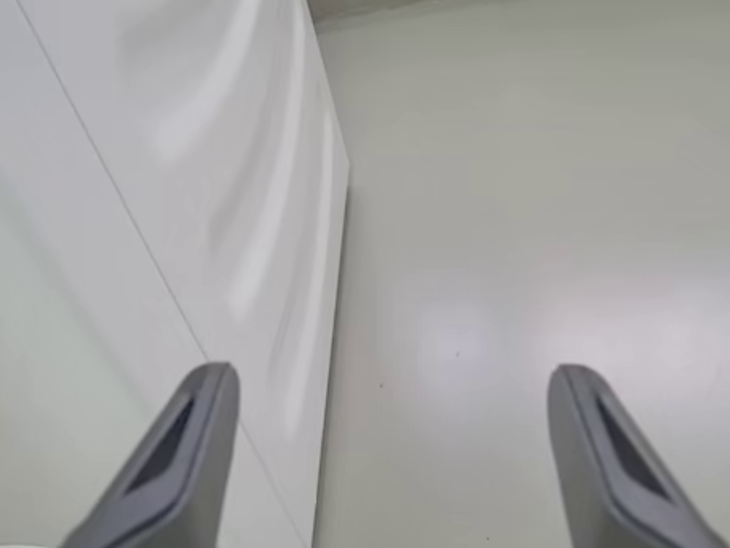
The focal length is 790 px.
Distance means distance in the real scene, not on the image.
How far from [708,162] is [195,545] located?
2.435ft

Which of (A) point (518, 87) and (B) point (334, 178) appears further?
(A) point (518, 87)

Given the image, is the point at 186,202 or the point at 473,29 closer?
the point at 186,202

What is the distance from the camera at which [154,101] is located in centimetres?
34.7

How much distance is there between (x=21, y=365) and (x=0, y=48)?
0.360 feet

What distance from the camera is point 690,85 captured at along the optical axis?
837 mm

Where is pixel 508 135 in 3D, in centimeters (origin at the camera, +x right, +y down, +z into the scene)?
(14.7, -14.4, 83.5)

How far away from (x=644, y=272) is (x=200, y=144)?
406 millimetres

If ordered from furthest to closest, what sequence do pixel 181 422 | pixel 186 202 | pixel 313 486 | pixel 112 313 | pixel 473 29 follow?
pixel 473 29 > pixel 313 486 > pixel 186 202 > pixel 112 313 > pixel 181 422

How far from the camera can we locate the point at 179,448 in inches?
3.69

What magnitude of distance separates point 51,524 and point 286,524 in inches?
5.45

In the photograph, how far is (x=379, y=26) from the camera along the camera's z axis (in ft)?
3.553

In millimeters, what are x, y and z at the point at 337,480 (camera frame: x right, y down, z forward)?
(-21, 147, 554)

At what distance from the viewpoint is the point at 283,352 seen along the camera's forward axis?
49.1cm

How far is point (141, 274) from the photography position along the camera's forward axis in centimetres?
31.3

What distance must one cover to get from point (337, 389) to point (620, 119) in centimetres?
42.6

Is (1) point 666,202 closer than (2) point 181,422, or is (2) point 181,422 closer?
(2) point 181,422

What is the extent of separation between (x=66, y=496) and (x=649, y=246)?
0.509 metres

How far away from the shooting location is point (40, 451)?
0.319 meters

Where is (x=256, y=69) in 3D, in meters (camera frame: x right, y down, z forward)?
(-0.070, -0.129, 0.509)

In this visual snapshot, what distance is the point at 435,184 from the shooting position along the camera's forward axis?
2.604 feet

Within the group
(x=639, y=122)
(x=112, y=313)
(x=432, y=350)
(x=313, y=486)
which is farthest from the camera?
(x=639, y=122)

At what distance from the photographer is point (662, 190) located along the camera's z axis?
2.358ft
